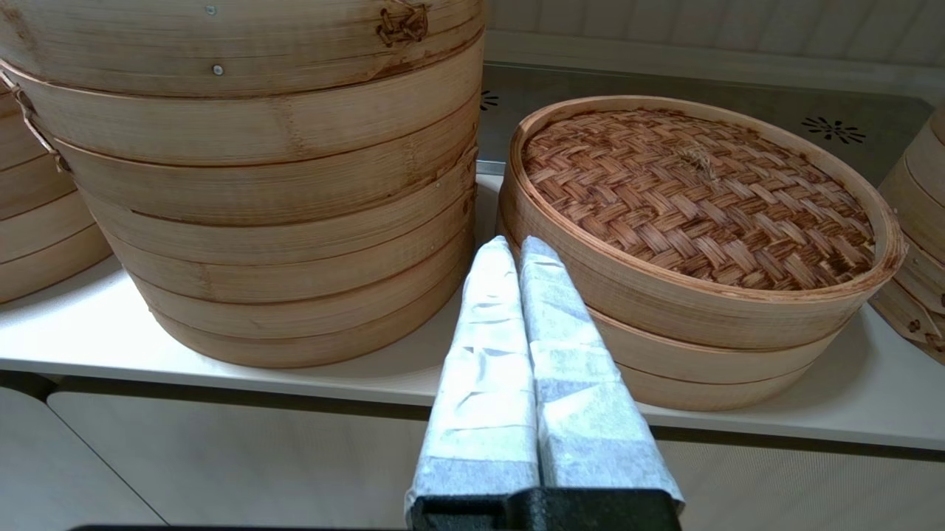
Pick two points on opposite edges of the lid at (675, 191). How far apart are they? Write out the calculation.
Real span: about 24.0 cm
Endpoints: (523, 156), (873, 237)
Apparent span = sqrt((873 - 523)^2 + (237 - 156)^2) = 359 px
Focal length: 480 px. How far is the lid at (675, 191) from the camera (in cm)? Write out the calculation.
Depth = focal length * real span / apparent span = 480 * 24.0 / 359 = 32.1 cm
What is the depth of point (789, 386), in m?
0.33
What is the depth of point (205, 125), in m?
0.21
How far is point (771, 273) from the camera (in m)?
0.28
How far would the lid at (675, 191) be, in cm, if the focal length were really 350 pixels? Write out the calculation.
Depth = focal length * real span / apparent span = 350 * 24.0 / 359 = 23.4 cm
